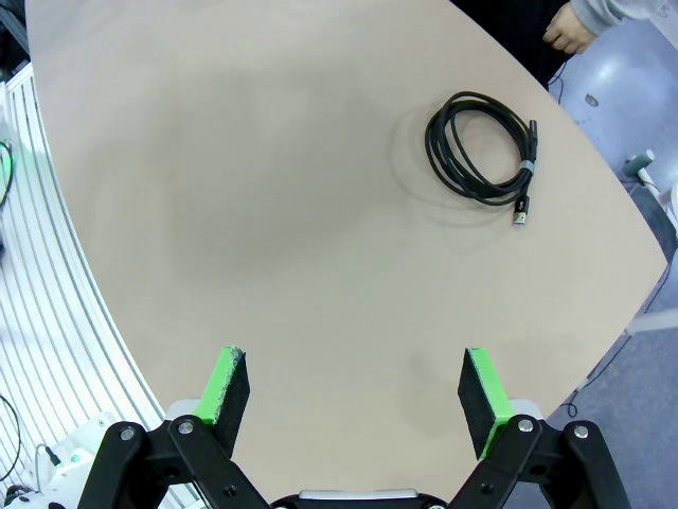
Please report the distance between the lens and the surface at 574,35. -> 0.495 m.
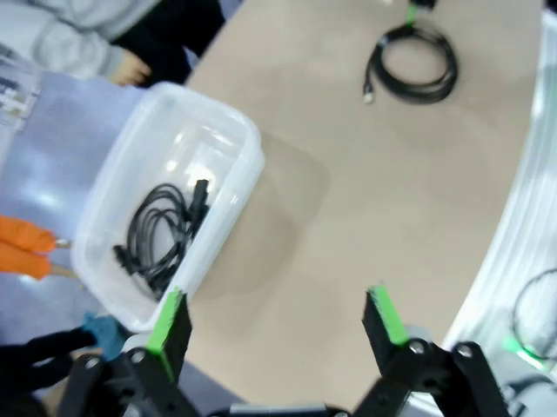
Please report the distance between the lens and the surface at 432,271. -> 0.406 m.
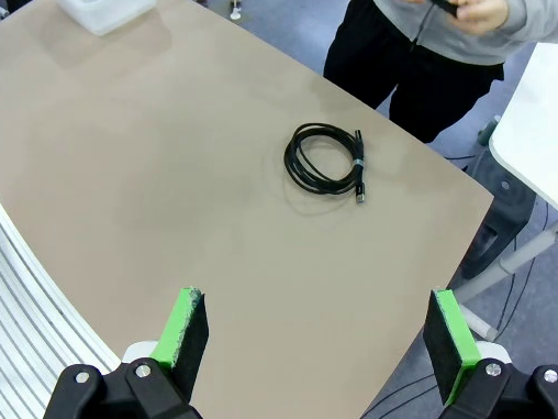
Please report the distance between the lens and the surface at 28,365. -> 0.462 m.
